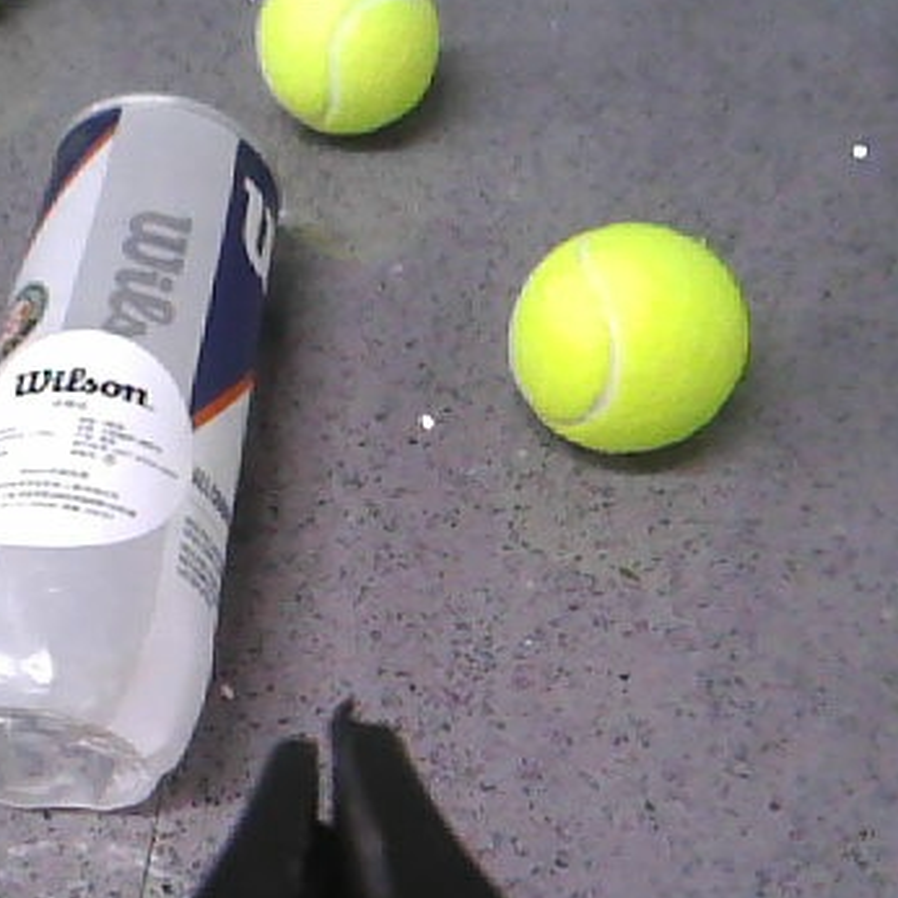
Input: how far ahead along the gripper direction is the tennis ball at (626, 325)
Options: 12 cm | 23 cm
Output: 23 cm
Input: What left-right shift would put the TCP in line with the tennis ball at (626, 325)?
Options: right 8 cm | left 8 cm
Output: right 8 cm
